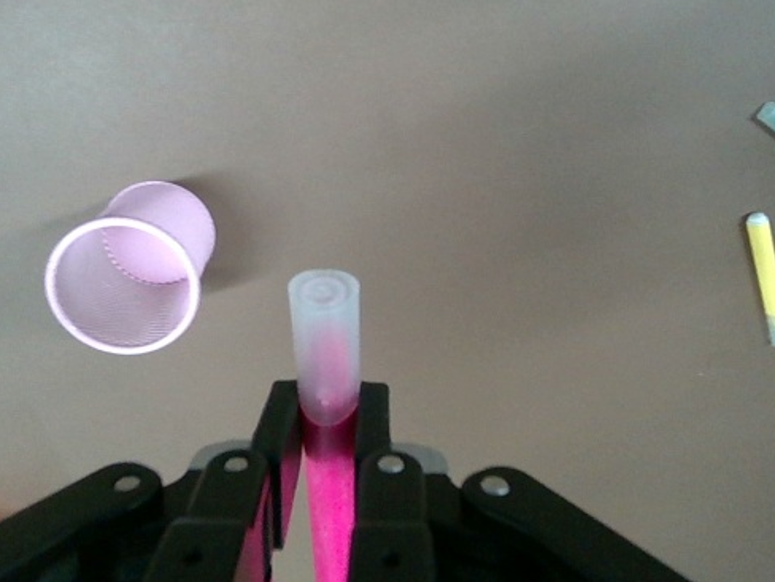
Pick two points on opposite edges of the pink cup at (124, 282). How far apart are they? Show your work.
Physical size ≈ 12.0 cm
Opposite edges: (66, 328), (209, 217)
Apparent size = √((209 - 66)² + (328 - 217)²) = 181 px
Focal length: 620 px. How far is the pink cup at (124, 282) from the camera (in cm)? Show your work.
Depth = focal length × physical size / apparent size = 620 × 12.0 / 181 = 41.1 cm
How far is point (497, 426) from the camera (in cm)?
54.5
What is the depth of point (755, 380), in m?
0.558
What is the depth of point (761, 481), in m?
0.593
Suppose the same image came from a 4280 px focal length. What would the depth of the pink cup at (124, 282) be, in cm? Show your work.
Depth = focal length × physical size / apparent size = 4280 × 12.0 / 181 = 283.8 cm
